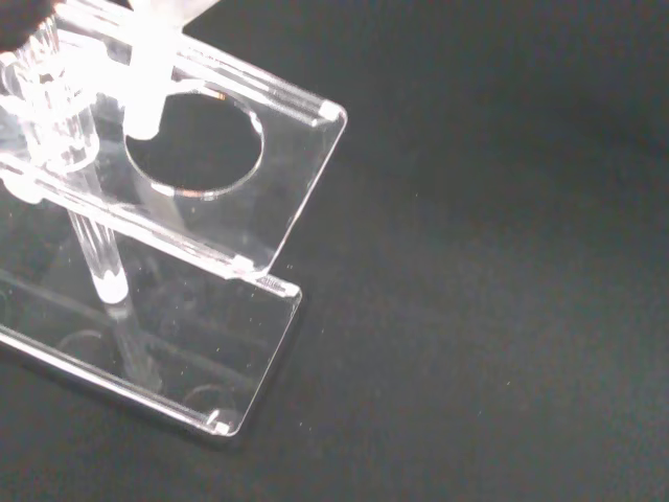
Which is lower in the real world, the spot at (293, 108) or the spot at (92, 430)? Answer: The spot at (92, 430) is lower.
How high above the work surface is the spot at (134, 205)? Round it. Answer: Its height is 0.18 meters.
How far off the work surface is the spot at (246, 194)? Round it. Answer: Its height is 0.18 meters.
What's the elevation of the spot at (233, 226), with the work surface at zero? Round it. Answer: Its height is 0.18 meters.
